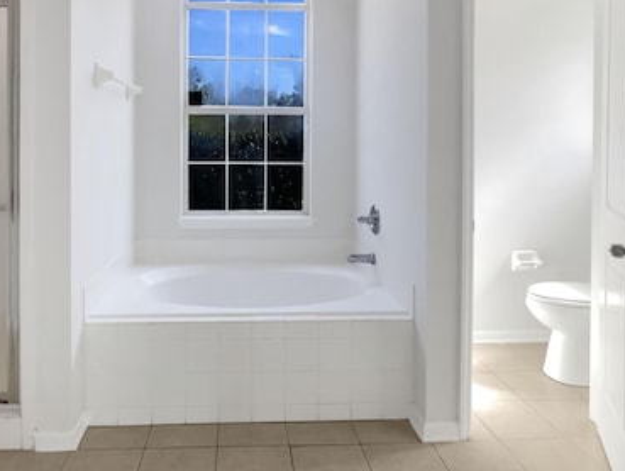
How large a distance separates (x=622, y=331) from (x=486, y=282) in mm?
1908

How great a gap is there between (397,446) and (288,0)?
2855mm

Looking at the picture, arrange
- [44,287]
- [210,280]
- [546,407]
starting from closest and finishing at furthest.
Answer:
[44,287], [546,407], [210,280]

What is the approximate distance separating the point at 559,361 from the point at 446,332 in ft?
3.68

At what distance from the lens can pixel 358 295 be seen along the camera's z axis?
312cm

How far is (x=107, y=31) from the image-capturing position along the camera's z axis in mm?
2985

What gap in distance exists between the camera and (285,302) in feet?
11.8

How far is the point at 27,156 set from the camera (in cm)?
229

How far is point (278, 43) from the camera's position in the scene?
4.05 m

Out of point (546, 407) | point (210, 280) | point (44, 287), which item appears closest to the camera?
point (44, 287)

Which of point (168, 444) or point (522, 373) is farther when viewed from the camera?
point (522, 373)

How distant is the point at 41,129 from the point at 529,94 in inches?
118

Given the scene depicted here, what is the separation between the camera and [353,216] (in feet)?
13.3

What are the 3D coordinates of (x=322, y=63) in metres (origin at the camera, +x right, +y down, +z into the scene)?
(0.05, -1.10, 3.97)

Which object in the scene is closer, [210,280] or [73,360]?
[73,360]

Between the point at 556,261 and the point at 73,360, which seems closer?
the point at 73,360

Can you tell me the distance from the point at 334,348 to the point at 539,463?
0.90 metres

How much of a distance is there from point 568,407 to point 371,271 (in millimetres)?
1192

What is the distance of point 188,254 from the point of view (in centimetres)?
387

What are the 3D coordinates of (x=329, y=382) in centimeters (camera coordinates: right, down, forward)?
(7, 65, 273)

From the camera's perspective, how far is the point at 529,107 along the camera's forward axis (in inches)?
159

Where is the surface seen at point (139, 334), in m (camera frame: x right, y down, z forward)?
(-0.75, 0.43, 2.60)

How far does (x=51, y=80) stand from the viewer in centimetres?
230
